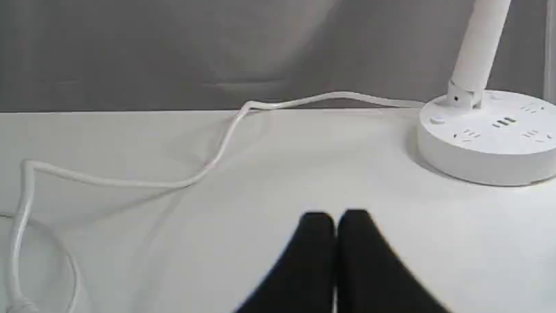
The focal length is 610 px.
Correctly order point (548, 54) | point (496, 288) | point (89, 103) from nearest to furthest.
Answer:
point (496, 288), point (548, 54), point (89, 103)

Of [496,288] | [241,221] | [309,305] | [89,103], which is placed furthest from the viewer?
[89,103]

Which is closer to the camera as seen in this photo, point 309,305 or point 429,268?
point 309,305

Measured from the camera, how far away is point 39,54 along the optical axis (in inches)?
61.78

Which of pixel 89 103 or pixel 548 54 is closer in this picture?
pixel 548 54

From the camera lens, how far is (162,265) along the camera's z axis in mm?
474

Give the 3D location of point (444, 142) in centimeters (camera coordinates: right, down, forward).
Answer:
(15.0, -1.2, 54.7)

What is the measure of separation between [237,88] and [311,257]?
1458 mm

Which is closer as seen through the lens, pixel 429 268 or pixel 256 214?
pixel 429 268

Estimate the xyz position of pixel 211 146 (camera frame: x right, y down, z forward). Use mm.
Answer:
(-68, -10, 637)

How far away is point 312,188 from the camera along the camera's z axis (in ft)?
1.81

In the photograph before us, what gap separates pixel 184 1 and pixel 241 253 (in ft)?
3.60

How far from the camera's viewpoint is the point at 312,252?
0.10 meters

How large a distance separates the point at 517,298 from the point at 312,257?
360 mm

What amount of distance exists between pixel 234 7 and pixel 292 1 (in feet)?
0.46

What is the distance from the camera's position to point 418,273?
44.2cm

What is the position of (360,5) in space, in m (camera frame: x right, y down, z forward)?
(0.190, -0.351, 1.396)

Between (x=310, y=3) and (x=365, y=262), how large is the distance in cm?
137.6

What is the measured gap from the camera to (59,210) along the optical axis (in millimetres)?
552

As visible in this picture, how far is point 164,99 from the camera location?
1.58 m

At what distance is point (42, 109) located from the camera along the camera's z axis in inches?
64.54

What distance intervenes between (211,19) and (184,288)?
3.641ft

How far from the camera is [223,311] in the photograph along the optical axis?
426 mm
